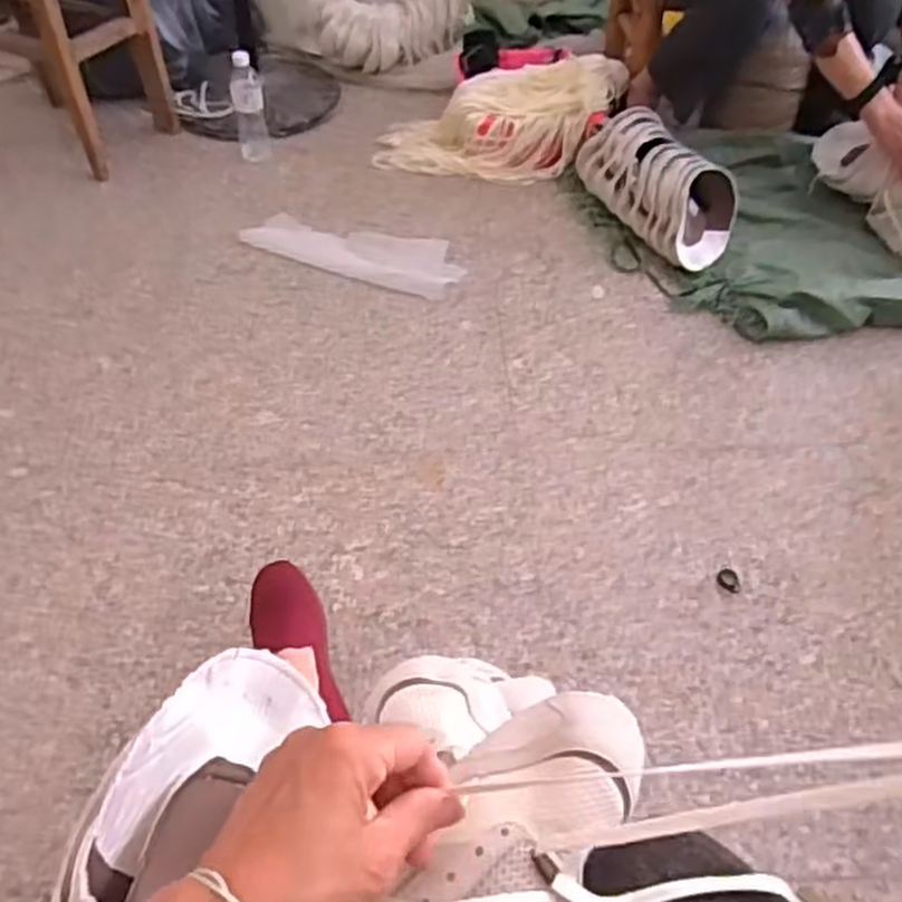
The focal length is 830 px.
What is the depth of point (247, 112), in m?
1.63
